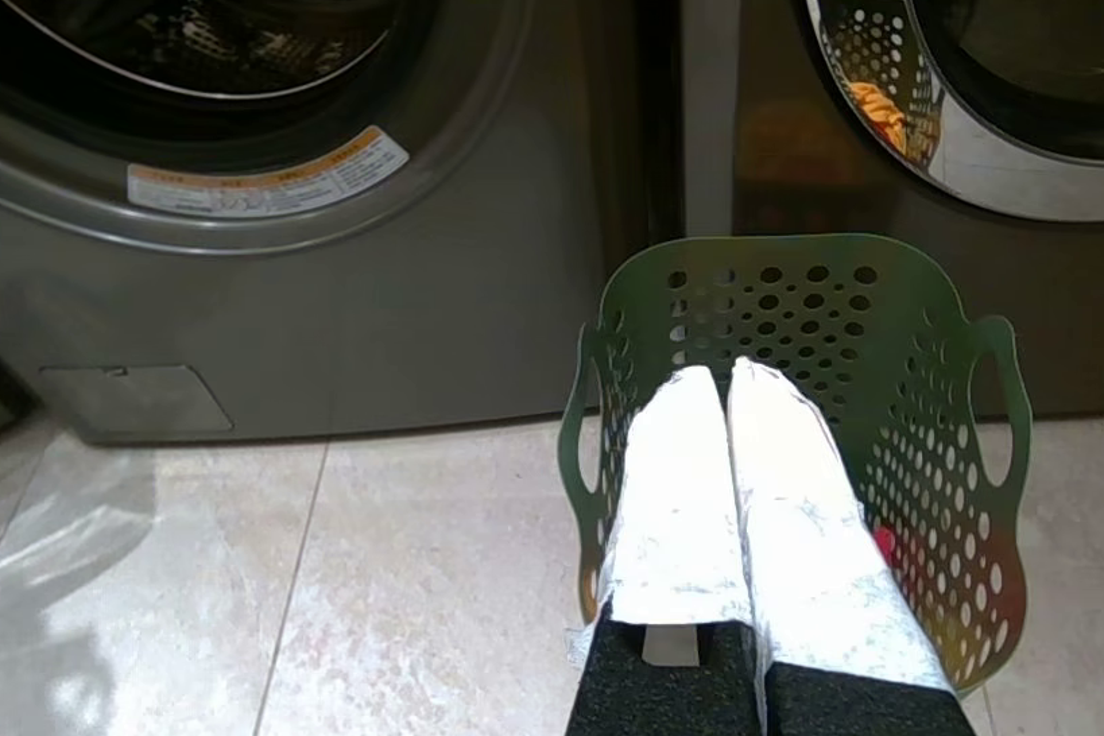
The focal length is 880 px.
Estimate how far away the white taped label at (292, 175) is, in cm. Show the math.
Physical size ≈ 25.0 cm
Opposite edges: (132, 202), (407, 157)
Size in the image = √((407 − 132)² + (202 − 157)²) = 279 px
Depth = focal length × physical size ÷ size in the image = 880 × 25.0 ÷ 279 = 78.9 cm
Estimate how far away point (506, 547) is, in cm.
92.8
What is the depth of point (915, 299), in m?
0.741
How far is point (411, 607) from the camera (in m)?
0.891
